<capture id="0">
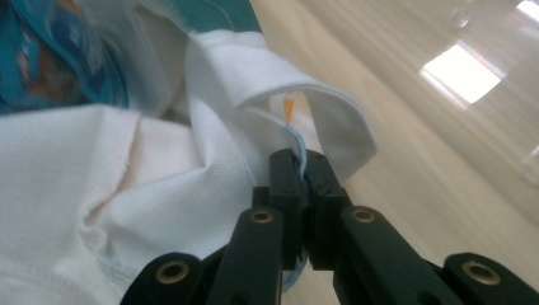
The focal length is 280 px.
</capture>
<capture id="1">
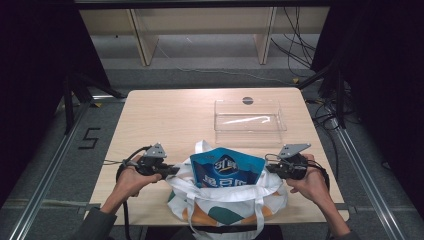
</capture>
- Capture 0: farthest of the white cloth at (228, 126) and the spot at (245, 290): The white cloth at (228, 126).
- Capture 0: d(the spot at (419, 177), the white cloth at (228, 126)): 13.1 cm.
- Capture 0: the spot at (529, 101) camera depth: 20.7 cm.
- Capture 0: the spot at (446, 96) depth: 20.6 cm.
